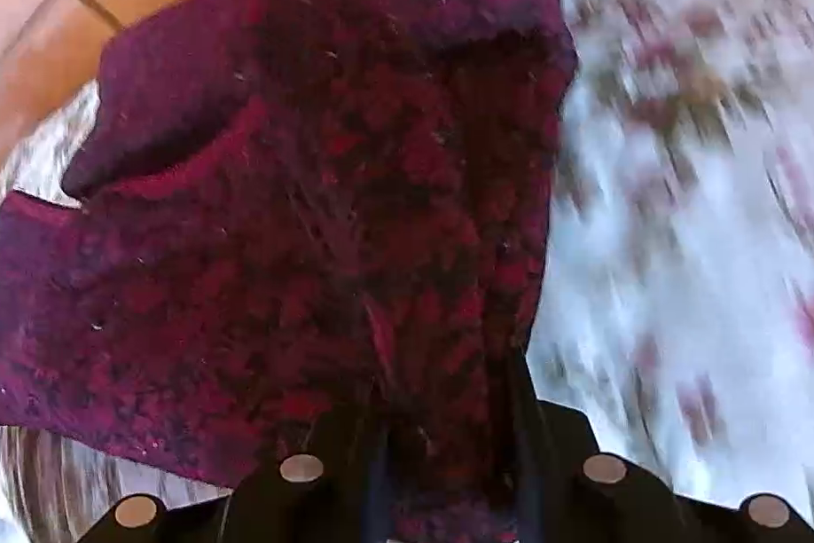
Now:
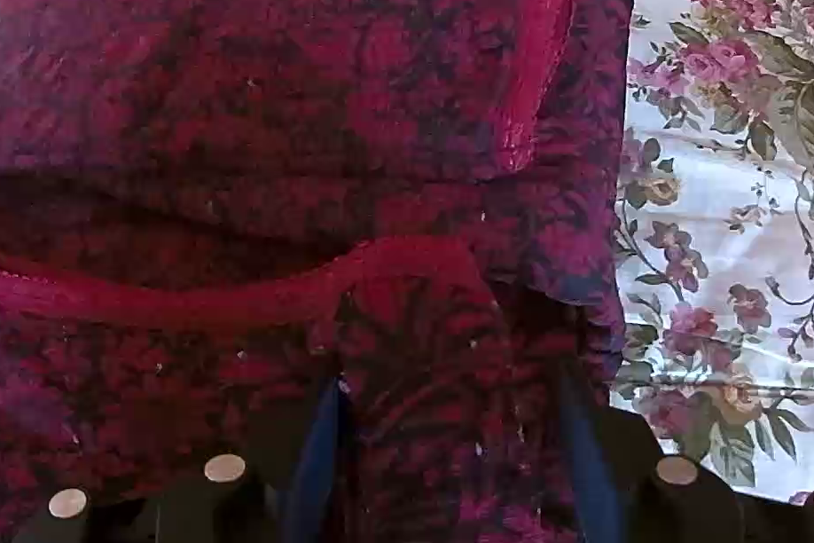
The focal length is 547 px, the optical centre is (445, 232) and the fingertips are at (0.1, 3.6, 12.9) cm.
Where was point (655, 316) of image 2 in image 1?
[621, 54]
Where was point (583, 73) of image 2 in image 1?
out of view
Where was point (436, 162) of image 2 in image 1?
out of view
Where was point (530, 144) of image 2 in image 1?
out of view
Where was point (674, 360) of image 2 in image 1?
[640, 76]
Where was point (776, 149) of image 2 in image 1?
out of view
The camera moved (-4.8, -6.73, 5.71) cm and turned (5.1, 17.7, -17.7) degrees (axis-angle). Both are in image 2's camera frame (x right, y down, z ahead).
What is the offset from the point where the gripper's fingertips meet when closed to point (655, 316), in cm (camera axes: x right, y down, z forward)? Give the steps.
Same point in image 1: (621, 54)
Lens distortion: large, but it has little effect on this depth
Corrected for the turn = (621, 54) rotated by (-5.1, -17.7, 17.7) degrees = (481, 147)
Disparity in x = 481 - 655 = -174 px
Pixels from centre = 481 - 445 = 36 px
Depth = (focal length × move right - pixels from centre × move ahead) / disparity = (547 × (-4.8) - 36 × 5.71) / (-174) = (-2625.6 - 205.56) / (-174) = -2831.16 / (-174) = 16.3 cm
Right of the camera ≈ 6.7 cm
Down from the camera ≈ 2.6 cm
Offset = (right, down, depth) - fingertips = (6.7, 2.6, 16.3) - (0.1, 3.6, 12.9) = (6.6, -1.0, 3.4) cm
Would the fingertips close on that exact spot? no
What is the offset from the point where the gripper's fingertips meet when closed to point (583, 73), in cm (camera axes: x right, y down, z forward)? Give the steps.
Same point in image 1: out of view, so can't triangulate
Depth by eye ≈ 18.7 cm
Right of the camera ≈ 5.0 cm
Down from the camera ≈ -5.7 cm
Offset = (right, down, depth) - fingertips = (5.0, -5.7, 18.7) - (0.1, 3.6, 12.9) = (4.9, -9.3, 5.8) cm
Would the fingertips close on that exact spot? no
